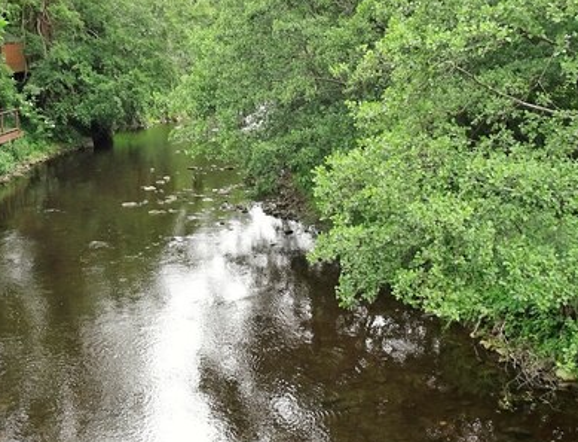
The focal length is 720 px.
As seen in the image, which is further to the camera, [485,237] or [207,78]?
[207,78]

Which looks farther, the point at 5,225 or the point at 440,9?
the point at 5,225

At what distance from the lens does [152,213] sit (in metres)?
27.9

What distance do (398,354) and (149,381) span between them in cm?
530

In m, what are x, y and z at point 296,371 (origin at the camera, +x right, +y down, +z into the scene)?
(0.12, 3.07, 14.84)

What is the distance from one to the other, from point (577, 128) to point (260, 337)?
26.0 ft

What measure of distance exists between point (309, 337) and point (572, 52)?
773cm

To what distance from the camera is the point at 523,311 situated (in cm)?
1511

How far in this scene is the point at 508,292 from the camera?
14.2 meters

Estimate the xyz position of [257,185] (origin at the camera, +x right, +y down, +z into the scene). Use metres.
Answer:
(-1.10, -1.19, 24.45)

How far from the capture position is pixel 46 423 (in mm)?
12439

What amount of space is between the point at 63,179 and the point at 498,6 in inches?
1088

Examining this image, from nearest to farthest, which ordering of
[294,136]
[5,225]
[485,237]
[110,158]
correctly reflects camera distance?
[485,237] < [294,136] < [5,225] < [110,158]

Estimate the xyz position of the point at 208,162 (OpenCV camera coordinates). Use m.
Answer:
(-4.52, -3.22, 40.16)

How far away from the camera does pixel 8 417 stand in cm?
1248

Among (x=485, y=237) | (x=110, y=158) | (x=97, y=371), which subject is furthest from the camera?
(x=110, y=158)

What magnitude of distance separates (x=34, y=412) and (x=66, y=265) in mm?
8990

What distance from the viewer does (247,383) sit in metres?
14.4

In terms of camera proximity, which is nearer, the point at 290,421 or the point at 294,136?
the point at 290,421

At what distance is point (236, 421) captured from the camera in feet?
42.4

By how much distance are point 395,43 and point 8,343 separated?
10401 millimetres

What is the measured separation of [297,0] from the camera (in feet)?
63.7

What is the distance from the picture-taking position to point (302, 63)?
19.7 meters
